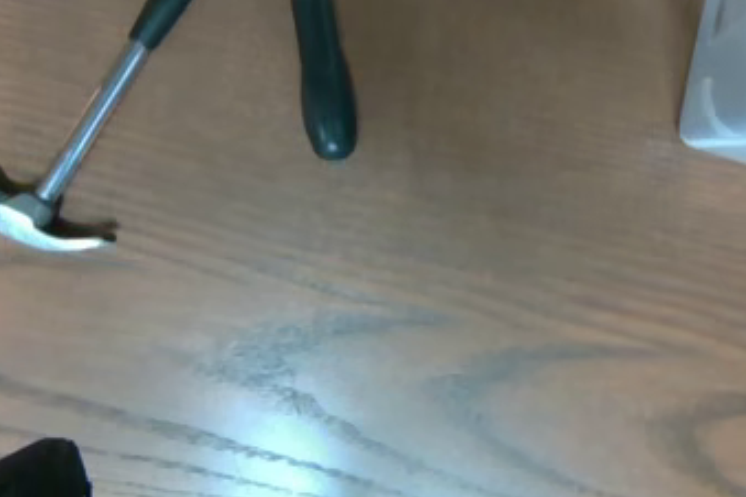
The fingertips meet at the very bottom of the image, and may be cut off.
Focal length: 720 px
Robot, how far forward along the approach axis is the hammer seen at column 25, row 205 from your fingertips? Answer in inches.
8.3
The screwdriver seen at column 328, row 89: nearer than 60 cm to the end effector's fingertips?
Yes
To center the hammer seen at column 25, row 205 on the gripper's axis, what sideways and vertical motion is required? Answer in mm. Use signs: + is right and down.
[-179, 53]
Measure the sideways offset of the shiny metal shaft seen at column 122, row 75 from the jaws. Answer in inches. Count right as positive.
-5.6
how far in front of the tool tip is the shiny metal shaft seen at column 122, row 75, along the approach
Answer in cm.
24.6
